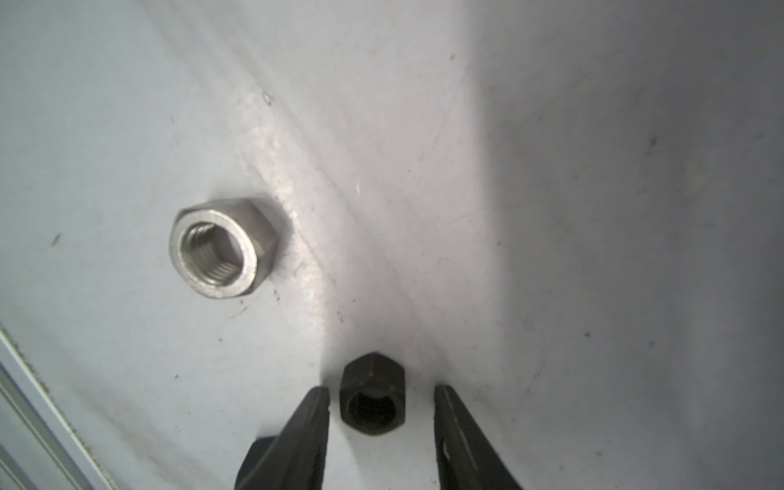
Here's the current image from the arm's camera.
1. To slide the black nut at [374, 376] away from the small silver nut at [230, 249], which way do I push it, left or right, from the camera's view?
right
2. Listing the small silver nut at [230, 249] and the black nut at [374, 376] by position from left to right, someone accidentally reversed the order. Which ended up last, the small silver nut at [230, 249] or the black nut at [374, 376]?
the small silver nut
